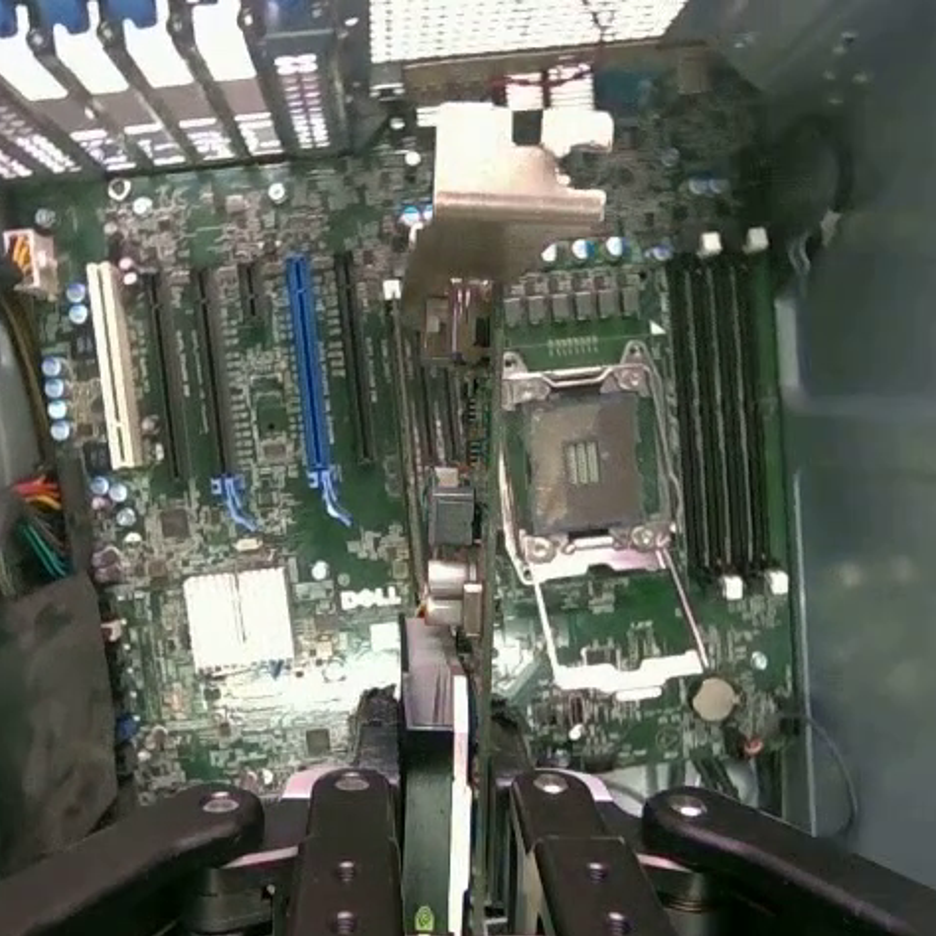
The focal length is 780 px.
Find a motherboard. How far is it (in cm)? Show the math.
Location: (253, 413)
Edge pixels: (90, 483), (776, 400)
Apparent size = sqrt((776 - 90)^2 + (483 - 400)^2) = 691 px
Real size: about 30.2 cm
Distance = focal length * real size / apparent size = 780 * 30.2 / 691 = 34.1 cm
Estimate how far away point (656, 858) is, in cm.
9.7
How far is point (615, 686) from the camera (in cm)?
30.0
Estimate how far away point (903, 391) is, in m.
0.262
